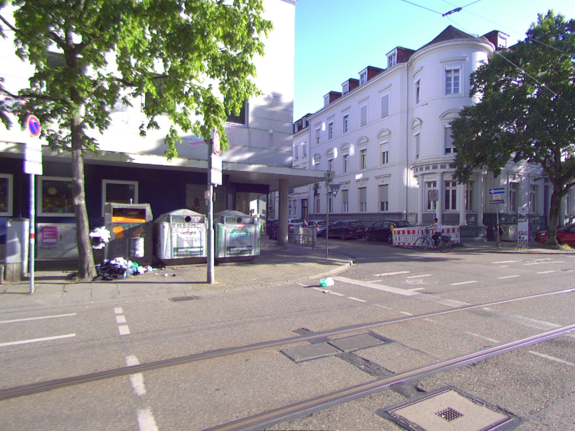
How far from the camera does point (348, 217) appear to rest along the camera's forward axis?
33691 mm

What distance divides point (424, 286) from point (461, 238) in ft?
57.9

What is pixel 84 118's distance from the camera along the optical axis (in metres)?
10.0

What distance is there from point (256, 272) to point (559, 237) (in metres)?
19.9

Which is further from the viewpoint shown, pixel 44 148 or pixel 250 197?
pixel 250 197

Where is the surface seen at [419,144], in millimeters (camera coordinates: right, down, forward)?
(9439, -4867, 24995)

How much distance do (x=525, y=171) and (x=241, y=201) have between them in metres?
21.7

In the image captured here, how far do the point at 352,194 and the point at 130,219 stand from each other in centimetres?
2518

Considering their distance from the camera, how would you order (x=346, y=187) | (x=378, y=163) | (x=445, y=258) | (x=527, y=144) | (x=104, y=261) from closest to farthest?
(x=104, y=261) < (x=445, y=258) < (x=527, y=144) < (x=378, y=163) < (x=346, y=187)

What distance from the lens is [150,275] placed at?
8.86 m

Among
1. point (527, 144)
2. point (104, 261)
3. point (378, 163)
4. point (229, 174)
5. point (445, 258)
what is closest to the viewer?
point (104, 261)

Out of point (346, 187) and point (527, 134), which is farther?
point (346, 187)

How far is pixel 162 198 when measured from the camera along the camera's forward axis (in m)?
13.9

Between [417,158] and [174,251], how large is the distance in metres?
20.3

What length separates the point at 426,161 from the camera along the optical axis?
2445 centimetres

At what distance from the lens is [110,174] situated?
12.9 m

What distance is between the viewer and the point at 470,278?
872 centimetres

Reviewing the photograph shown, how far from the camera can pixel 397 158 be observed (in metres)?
27.3

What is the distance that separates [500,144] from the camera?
1608 centimetres

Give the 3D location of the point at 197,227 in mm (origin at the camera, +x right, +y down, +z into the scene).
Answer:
(-2628, 354, 10430)

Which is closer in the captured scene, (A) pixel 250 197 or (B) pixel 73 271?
(B) pixel 73 271

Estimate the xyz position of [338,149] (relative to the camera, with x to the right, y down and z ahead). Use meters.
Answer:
(5.16, -6.33, 35.52)

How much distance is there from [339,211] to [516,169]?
15.2m
